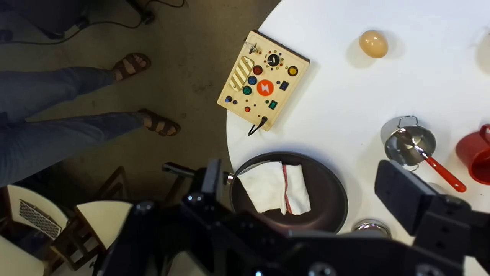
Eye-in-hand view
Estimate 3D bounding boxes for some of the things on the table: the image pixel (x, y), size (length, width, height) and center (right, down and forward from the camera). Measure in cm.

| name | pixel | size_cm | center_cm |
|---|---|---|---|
| brown egg | [371, 42] | [5.9, 4.0, 3.7] | [26.3, -19.3, 57.6] |

